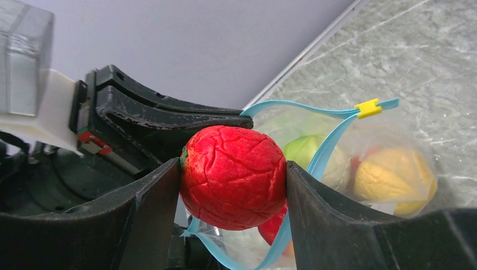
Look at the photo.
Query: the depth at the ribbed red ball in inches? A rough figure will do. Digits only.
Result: 5
